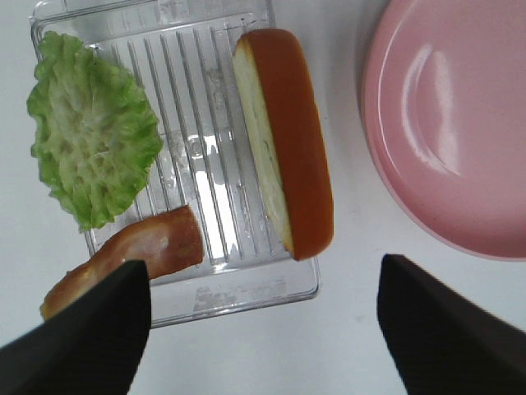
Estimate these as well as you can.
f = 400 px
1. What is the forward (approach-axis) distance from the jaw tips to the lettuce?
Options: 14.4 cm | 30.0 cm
14.4 cm
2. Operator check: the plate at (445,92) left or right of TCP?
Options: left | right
right
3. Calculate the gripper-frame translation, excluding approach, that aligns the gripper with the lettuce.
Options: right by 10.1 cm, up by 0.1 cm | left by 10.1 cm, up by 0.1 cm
left by 10.1 cm, up by 0.1 cm
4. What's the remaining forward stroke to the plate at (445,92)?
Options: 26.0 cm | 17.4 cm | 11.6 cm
17.4 cm
